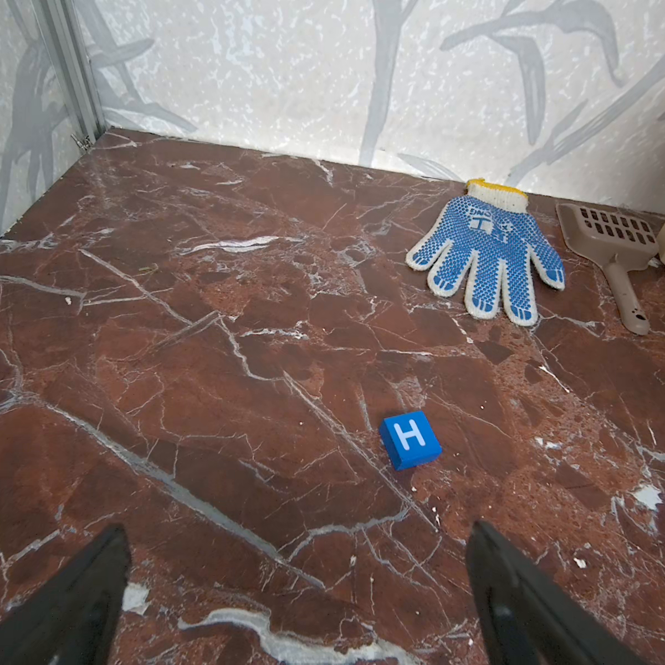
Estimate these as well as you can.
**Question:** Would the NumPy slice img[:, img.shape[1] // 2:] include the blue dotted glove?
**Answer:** Yes.

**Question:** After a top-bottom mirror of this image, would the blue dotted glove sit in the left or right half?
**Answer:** Right.

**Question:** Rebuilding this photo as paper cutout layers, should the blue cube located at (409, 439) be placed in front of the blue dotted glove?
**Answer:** Yes.

